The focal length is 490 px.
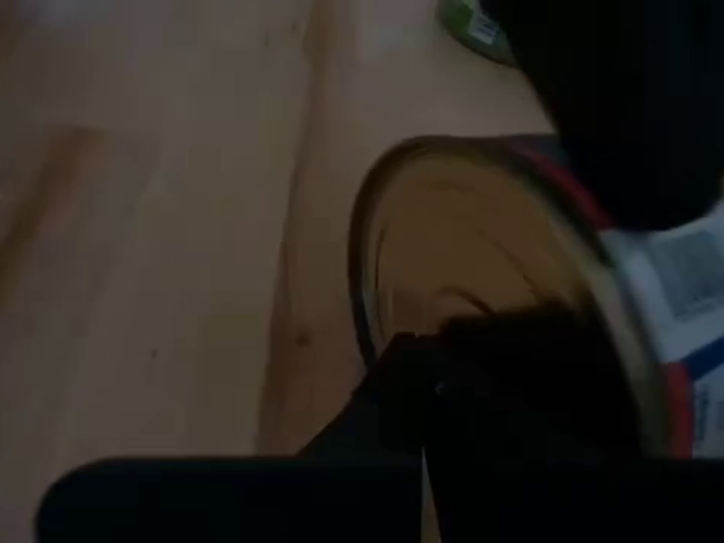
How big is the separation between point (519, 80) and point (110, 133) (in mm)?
193

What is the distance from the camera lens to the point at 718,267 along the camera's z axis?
8.1 cm

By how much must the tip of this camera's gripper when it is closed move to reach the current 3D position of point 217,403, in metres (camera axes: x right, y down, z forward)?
(-0.053, 0.015, 0.023)

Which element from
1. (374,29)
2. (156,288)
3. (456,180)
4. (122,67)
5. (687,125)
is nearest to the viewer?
(687,125)

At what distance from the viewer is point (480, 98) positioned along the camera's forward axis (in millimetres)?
235

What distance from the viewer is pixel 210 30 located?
22.6 centimetres

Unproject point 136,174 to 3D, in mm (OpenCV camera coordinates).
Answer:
(-78, -34, 172)

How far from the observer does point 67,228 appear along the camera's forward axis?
0.155m

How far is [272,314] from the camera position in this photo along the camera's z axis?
0.150 m

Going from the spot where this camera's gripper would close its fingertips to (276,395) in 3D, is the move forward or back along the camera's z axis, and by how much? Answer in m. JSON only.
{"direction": "forward", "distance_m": 0.027}

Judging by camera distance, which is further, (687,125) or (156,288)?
(156,288)

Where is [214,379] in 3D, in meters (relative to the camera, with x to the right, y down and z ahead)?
(-0.040, 0.030, 0.136)

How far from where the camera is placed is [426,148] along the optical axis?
0.331 feet

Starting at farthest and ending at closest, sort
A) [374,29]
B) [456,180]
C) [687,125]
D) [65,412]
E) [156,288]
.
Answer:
[374,29] > [156,288] > [65,412] > [456,180] > [687,125]

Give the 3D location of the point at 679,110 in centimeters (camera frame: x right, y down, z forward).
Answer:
(4.8, -2.4, 7.2)

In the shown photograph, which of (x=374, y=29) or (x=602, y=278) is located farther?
(x=374, y=29)

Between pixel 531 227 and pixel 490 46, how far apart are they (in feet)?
0.648

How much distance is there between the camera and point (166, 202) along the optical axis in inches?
6.57

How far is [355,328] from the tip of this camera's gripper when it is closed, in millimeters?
45

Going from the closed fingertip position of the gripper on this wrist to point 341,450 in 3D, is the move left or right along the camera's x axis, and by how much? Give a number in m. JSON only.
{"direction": "left", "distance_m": 0.017}

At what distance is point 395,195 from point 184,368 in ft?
0.248

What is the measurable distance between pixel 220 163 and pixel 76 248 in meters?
0.057

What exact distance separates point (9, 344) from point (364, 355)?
9.5 cm

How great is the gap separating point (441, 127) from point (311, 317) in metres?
0.113

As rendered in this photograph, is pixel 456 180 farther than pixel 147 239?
No

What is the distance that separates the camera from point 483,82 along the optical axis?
24.3cm

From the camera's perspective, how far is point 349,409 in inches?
2.75
